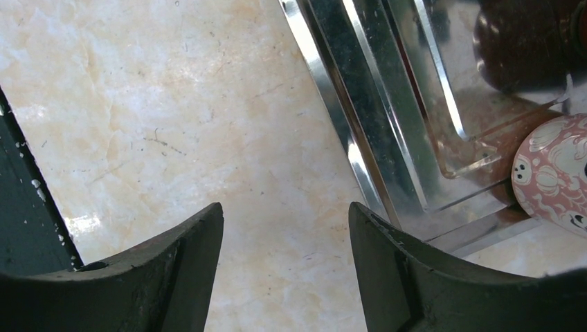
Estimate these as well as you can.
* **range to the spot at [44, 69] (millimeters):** 202
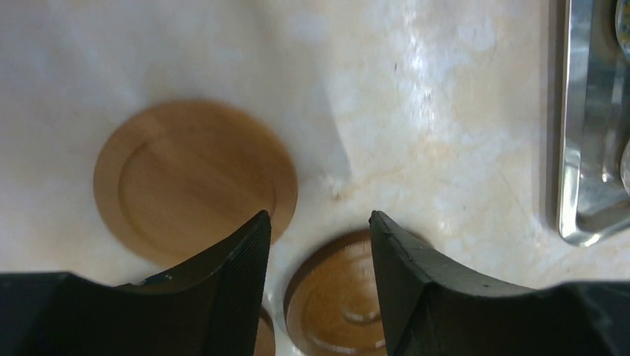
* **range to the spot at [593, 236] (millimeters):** 232
